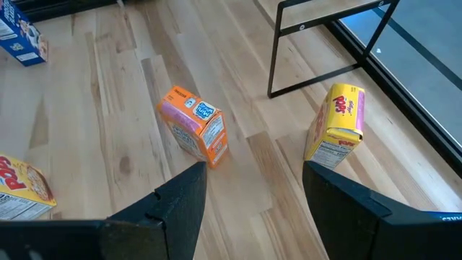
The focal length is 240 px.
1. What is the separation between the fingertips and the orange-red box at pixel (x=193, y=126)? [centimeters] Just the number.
16.9
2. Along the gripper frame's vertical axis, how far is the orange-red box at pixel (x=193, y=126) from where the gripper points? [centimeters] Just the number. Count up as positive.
-3.4
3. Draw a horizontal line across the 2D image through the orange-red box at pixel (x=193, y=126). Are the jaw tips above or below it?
below
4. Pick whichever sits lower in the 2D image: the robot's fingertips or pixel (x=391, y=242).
pixel (x=391, y=242)
